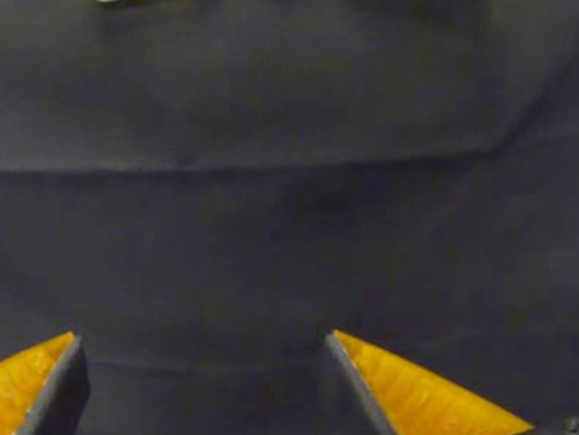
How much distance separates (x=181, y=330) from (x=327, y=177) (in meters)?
0.260

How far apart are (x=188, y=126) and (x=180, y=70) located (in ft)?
0.183

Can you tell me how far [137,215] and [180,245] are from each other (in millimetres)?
54

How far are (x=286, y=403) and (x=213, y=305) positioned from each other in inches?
8.57

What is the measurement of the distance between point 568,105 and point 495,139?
98mm

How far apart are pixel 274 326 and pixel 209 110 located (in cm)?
28.1

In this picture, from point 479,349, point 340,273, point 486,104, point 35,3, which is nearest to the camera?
point 35,3

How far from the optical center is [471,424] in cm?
10.4

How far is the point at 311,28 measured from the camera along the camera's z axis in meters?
0.351

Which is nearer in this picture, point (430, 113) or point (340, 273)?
point (430, 113)

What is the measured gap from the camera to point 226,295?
0.486m

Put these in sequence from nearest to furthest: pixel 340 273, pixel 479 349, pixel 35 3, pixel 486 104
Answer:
pixel 35 3 → pixel 486 104 → pixel 340 273 → pixel 479 349

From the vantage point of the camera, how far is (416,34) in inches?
14.15

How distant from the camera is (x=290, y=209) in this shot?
43.7 cm

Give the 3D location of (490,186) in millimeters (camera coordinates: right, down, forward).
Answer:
(205, -30, 445)

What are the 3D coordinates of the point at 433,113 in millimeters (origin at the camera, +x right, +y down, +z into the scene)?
(132, -102, 398)

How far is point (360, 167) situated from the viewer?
42.0 centimetres

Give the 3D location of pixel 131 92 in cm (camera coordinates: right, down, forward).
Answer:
(-13.2, -12.0, 36.9)

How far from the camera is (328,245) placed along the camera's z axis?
0.462 m

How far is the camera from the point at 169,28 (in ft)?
1.122

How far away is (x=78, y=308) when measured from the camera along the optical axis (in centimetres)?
49.1

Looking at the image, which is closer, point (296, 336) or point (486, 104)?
point (486, 104)

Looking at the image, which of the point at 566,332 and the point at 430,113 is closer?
the point at 430,113
